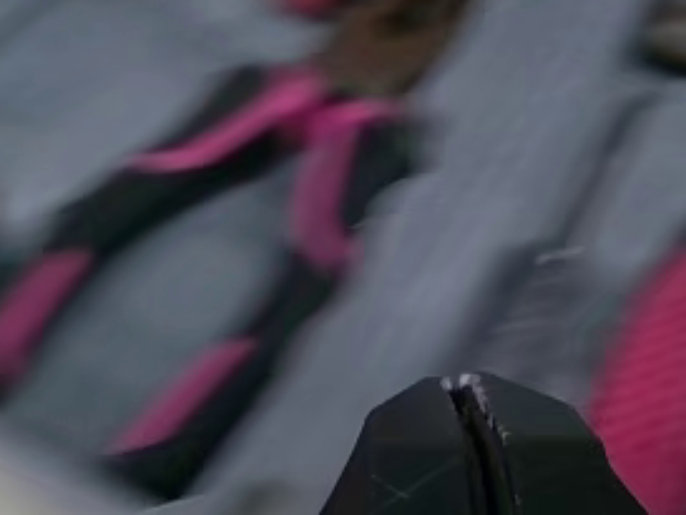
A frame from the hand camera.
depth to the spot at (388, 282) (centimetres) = 19.5
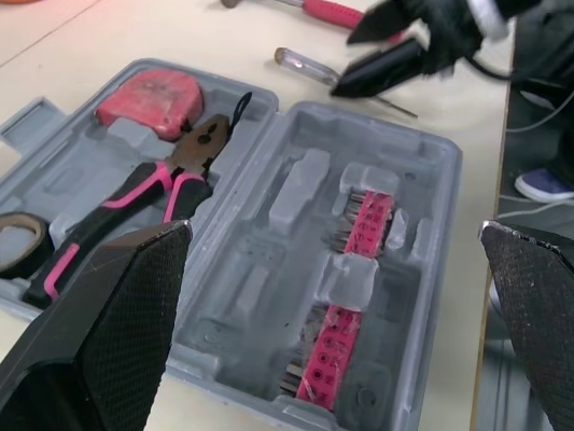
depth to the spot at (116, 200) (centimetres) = 24.4
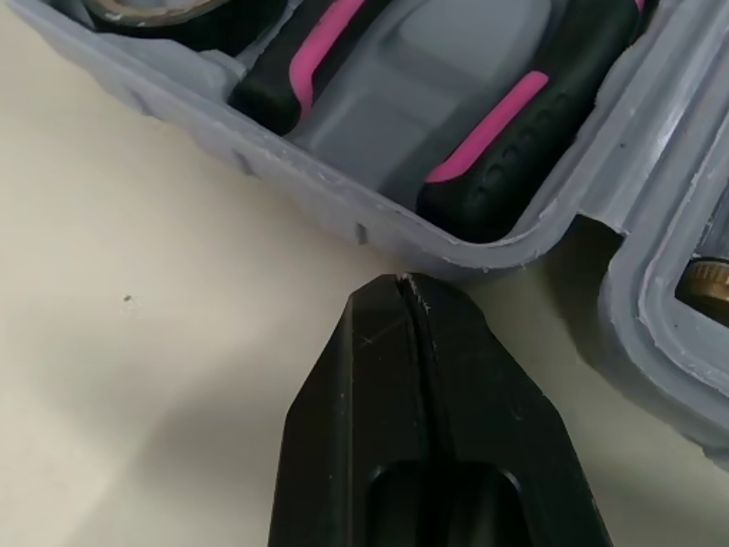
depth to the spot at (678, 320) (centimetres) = 7.9
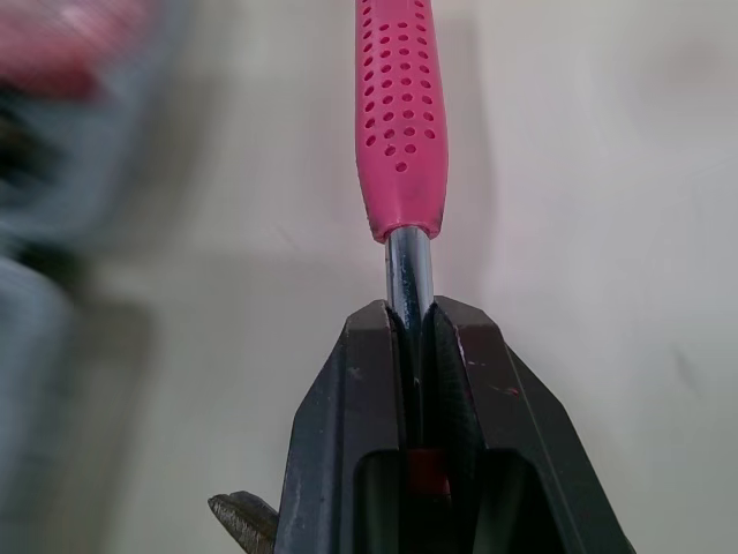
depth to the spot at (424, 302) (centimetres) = 9.2
